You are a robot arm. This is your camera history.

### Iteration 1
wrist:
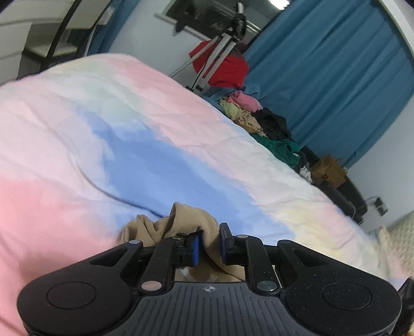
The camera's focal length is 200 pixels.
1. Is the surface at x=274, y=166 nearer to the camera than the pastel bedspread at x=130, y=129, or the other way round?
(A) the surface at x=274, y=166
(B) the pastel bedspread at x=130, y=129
(B) the pastel bedspread at x=130, y=129
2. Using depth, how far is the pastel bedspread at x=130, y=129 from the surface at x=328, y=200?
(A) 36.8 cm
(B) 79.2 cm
(B) 79.2 cm
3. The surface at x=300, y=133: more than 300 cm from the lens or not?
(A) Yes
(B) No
(B) No
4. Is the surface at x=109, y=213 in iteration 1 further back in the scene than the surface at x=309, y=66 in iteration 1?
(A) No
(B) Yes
(A) No
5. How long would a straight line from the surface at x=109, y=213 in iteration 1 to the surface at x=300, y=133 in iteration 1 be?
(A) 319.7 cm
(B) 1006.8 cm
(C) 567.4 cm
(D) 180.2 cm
(D) 180.2 cm

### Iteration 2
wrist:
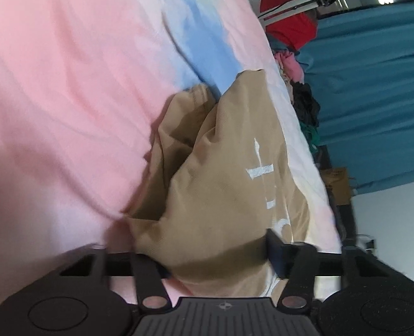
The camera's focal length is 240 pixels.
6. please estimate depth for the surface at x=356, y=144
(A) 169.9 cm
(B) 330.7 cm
(A) 169.9 cm
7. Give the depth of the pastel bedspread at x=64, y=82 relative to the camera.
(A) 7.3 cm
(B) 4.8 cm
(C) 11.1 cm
(C) 11.1 cm
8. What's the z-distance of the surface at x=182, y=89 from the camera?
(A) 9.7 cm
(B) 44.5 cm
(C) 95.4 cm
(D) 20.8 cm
(D) 20.8 cm

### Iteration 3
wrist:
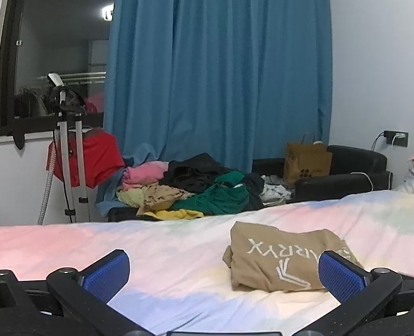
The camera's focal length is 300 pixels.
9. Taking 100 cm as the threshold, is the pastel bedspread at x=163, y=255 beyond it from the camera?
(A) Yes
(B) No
(B) No
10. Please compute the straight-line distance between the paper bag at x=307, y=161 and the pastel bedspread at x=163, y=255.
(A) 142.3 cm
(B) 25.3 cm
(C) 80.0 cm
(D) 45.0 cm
(A) 142.3 cm
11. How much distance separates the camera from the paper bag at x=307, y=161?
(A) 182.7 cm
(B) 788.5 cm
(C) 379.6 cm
(A) 182.7 cm
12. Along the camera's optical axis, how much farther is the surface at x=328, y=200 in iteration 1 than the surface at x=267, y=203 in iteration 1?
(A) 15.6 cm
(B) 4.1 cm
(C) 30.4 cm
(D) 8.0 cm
(C) 30.4 cm
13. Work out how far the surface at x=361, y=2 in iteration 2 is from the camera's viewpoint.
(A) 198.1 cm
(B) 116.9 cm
(B) 116.9 cm
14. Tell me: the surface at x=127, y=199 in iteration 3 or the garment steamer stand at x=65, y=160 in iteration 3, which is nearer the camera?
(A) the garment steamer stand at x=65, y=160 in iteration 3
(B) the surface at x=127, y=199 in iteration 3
(A) the garment steamer stand at x=65, y=160 in iteration 3
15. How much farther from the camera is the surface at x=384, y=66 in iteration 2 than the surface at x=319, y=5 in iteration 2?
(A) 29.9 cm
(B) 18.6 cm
(A) 29.9 cm
